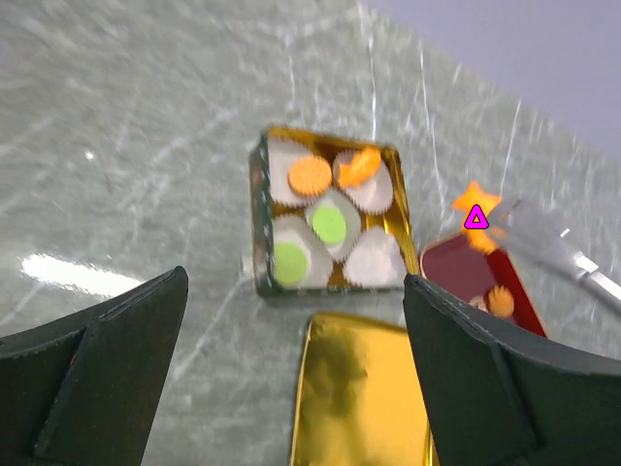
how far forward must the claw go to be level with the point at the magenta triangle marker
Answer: ~14.7 cm.
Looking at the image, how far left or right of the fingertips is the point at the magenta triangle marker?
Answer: Right by 15.3 cm.
